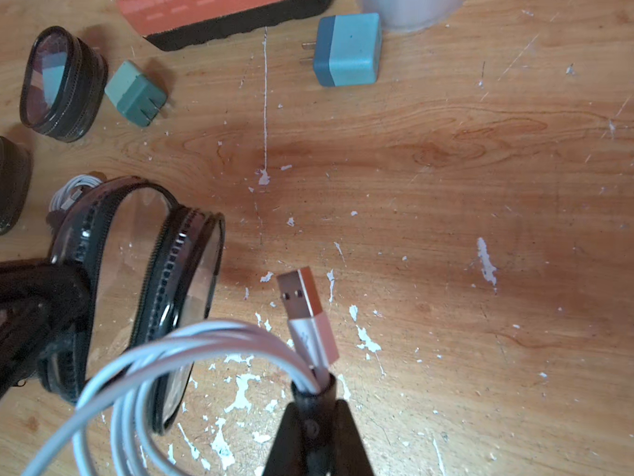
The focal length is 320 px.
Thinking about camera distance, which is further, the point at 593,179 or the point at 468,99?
the point at 468,99

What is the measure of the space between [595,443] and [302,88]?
290 mm

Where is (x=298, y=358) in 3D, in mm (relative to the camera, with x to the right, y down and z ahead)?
(-5, 31, 86)

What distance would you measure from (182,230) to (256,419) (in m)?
0.164

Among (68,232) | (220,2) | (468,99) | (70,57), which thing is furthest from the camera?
(70,57)

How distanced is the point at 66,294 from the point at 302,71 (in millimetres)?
227

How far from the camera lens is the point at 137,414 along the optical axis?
9.0 cm

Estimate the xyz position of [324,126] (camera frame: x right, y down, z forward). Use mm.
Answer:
(6, -83, 252)

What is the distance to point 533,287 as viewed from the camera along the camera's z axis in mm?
189

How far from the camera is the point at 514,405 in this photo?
18.3 centimetres

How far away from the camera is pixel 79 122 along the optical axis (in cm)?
33.4

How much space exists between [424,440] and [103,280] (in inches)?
7.69

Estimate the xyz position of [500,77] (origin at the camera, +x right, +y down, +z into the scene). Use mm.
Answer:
(126, -102, 215)

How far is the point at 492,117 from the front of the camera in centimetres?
21.3

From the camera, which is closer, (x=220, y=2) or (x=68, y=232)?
(x=68, y=232)

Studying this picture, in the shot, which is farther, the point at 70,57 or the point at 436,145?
the point at 70,57

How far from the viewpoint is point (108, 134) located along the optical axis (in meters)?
0.333

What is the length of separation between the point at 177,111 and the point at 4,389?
0.840ft

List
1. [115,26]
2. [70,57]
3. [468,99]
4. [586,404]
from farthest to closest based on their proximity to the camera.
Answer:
[115,26] → [70,57] → [468,99] → [586,404]

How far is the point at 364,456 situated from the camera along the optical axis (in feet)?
0.234

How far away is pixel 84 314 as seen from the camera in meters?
0.127

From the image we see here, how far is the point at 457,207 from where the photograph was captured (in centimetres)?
21.0

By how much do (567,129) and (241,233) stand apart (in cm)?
23.7
